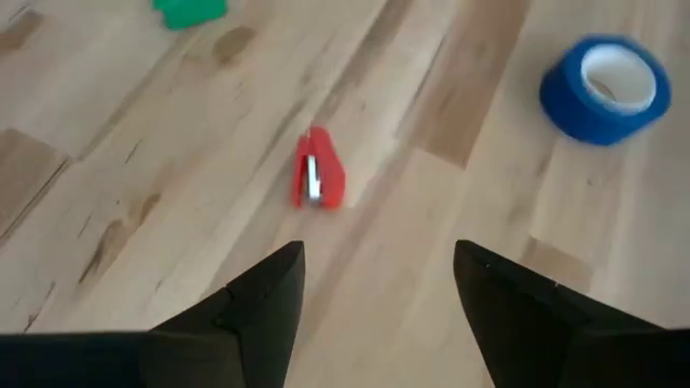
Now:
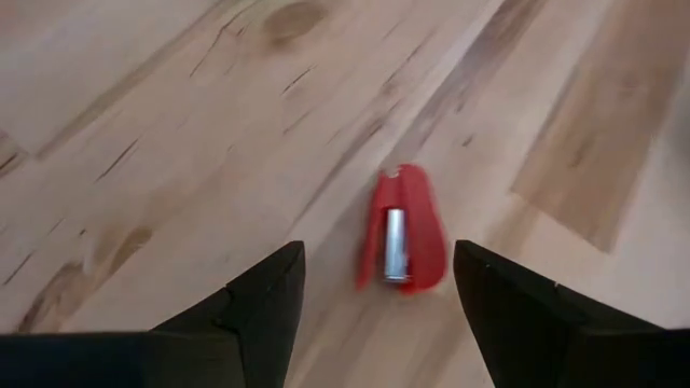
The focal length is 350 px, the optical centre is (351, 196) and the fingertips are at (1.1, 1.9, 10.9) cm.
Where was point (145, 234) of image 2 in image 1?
[156, 197]
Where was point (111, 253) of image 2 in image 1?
[138, 211]
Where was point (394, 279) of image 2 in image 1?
[314, 198]
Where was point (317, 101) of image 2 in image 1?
[257, 96]
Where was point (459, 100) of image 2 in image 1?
[357, 79]
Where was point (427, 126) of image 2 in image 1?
[335, 101]
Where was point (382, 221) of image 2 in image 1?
[304, 166]
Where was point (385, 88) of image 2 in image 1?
[304, 79]
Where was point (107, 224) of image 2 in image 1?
[131, 195]
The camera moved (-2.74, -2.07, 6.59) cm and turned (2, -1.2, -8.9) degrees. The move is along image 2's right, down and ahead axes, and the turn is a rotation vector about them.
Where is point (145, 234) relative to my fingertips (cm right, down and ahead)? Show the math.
Match in image 1: (156, 197)
Lens distortion: small
Corrected for the turn = (156, 197) rotated by (-2, 1.2, 8.9) degrees = (167, 180)
Parallax in y = 180 - 234 = -54 px
Pixels from centre = 180 - 196 = -16 px
Depth = (focal length * move down - pixels from centre * move ahead) / parallax = (350 * (-2.07) - (-16) * 6.59) / (-54) = (-724.5 - (-105.44)) / (-54) = -619.06 / (-54) = 11.5 cm
Right of the camera = (x - centre x) * depth / focal length = (145 - 351) * 11.5 / 350 = -6.8 cm
Down from the camera = (y - centre y) * depth / focal length = (234 - 196) * 11.5 / 350 = 1.2 cm
Offset = (right, down, depth) - fingertips = (-6.8, 1.2, 11.5) - (1.1, 1.9, 10.9) = (-7.9, -0.7, 0.6) cm
Would closing now pinch that exact spot? no
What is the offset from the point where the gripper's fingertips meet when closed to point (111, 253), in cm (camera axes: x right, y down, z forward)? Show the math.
Match in image 1: (138, 211)
Lens distortion: small
Corrected for the turn = (138, 211) rotated by (-2, 1.2, 8.9) degrees = (147, 191)
Parallax in y = 191 - 253 = -62 px
Pixels from centre = 191 - 196 = -5 px
Depth = (focal length * move down - pixels from centre * move ahead) / parallax = (350 * (-2.07) - (-5) * 6.59) / (-62) = (-724.5 - (-32.95)) / (-62) = -691.55 / (-62) = 11.2 cm
Right of the camera = (x - centre x) * depth / focal length = (111 - 351) * 11.2 / 350 = -7.7 cm
Down from the camera = (y - centre y) * depth / focal length = (253 - 196) * 11.2 / 350 = 1.8 cm
Offset = (right, down, depth) - fingertips = (-7.7, 1.8, 11.2) - (1.1, 1.9, 10.9) = (-8.8, -0.1, 0.3) cm
Would closing now pinch that exact spot? no
